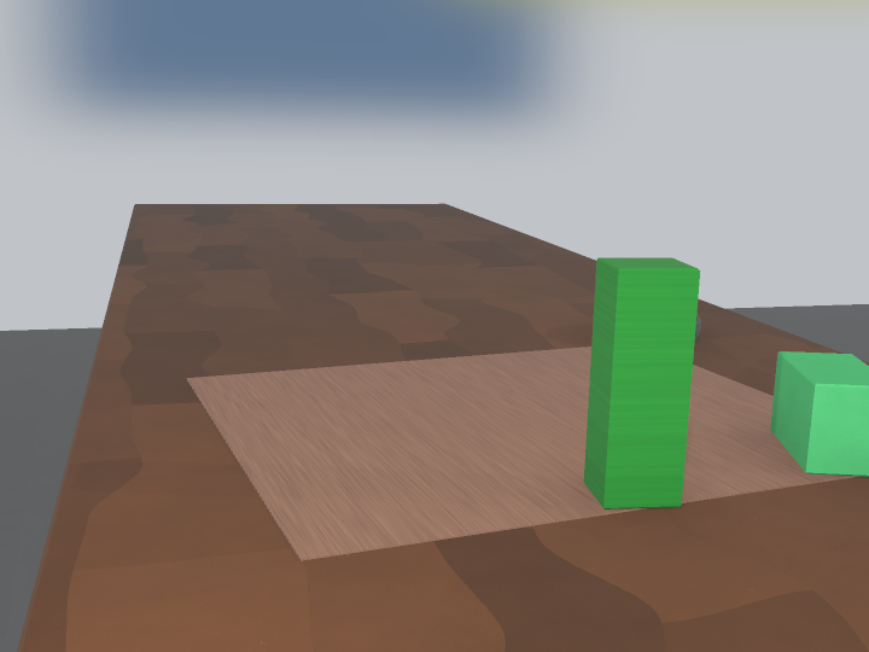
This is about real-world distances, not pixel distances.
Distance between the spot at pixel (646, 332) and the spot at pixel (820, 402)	4 inches
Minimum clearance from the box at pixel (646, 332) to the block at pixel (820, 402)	3 inches
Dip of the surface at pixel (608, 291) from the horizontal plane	90°
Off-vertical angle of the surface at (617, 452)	0°
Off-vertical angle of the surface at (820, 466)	1°
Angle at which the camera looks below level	12°
